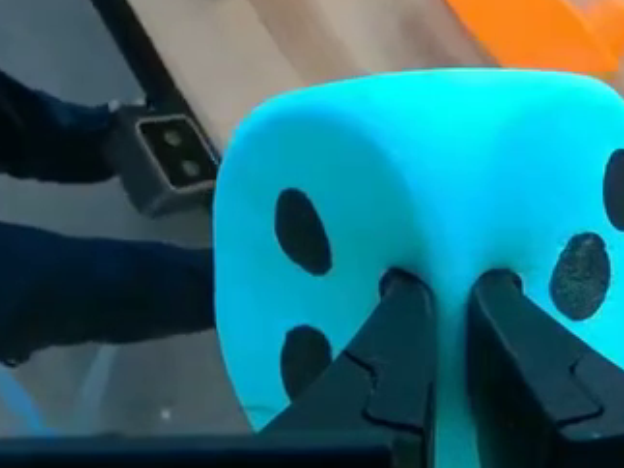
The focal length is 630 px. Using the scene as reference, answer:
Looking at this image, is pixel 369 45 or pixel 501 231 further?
pixel 369 45

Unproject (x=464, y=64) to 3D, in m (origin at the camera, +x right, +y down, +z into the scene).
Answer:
(0.075, -0.083, 0.298)

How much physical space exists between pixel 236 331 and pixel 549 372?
0.300 feet

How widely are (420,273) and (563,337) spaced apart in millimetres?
29

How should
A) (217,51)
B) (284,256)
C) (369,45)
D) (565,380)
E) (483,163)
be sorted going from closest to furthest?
(565,380) → (483,163) → (284,256) → (369,45) → (217,51)

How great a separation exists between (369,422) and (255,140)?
8.3cm

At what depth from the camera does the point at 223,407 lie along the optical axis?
4.692 ft

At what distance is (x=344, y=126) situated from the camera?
111 millimetres

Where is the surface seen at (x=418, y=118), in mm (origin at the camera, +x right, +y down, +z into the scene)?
(18, -20, 105)

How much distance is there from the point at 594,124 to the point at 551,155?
1.6 centimetres

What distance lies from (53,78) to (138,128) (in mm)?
1279

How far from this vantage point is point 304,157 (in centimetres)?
12.2

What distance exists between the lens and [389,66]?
314 millimetres

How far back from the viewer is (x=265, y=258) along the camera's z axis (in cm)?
13.7

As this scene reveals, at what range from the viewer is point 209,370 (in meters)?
1.427

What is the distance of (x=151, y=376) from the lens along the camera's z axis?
1.498m

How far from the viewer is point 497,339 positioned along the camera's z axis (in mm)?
77

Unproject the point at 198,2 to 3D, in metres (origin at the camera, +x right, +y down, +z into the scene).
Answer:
(-0.062, -0.128, 0.355)

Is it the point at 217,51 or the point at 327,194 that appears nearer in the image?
the point at 327,194

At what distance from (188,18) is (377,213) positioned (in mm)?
288

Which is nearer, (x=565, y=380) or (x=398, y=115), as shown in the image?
(x=565, y=380)

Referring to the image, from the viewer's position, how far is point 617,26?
0.244 meters

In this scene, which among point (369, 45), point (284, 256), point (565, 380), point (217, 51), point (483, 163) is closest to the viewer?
point (565, 380)
